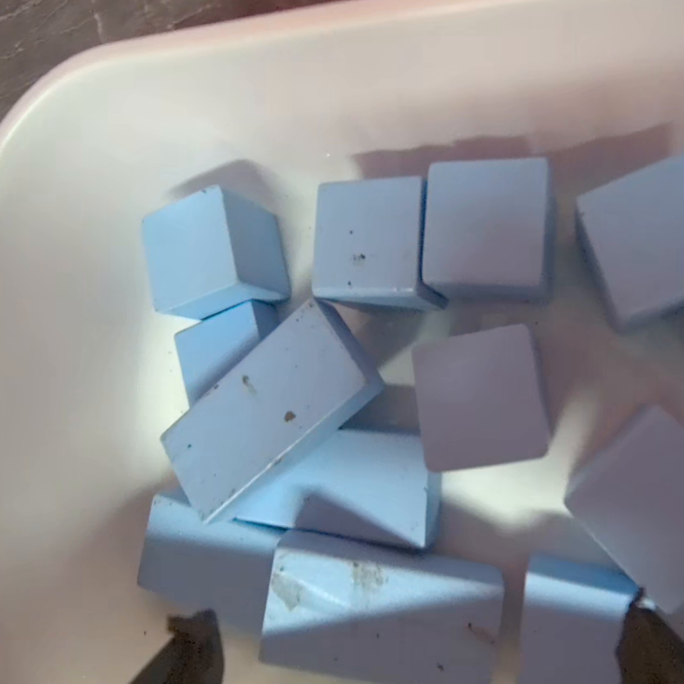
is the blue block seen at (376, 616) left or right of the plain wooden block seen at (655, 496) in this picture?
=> left
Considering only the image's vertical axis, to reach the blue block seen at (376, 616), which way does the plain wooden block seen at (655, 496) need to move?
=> down
